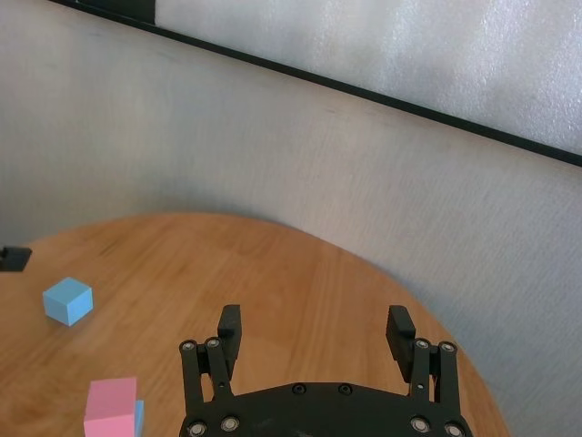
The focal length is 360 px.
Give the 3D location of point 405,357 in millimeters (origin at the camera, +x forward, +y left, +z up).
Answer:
(143, -46, -55)

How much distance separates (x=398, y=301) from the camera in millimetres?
500

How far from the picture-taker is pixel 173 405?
1.022 feet

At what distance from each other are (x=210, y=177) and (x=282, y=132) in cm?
17.9

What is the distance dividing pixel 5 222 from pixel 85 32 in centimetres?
76.0

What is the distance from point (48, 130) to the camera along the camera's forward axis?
83.7cm

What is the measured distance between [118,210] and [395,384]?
2.320 ft

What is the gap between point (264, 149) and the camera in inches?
23.29

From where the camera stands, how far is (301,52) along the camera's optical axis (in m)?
0.483

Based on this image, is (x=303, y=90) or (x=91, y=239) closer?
(x=91, y=239)

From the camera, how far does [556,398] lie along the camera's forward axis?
517mm

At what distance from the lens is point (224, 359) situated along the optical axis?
0.135 metres

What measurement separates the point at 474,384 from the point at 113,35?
0.784 meters

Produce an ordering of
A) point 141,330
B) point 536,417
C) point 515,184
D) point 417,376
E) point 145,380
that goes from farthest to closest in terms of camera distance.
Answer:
point 536,417 → point 515,184 → point 141,330 → point 145,380 → point 417,376

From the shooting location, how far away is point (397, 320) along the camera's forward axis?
16.0cm

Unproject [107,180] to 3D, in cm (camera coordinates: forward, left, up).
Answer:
(80.7, 41.4, 9.0)

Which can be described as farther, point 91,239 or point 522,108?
point 91,239

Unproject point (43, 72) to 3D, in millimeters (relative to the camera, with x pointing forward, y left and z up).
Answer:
(770, 537, 321)

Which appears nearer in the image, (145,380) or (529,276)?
(145,380)

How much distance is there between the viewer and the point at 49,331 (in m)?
0.347

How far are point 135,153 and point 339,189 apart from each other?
441 millimetres

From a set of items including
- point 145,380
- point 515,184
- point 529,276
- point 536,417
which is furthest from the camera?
point 536,417

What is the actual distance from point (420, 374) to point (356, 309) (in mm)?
352
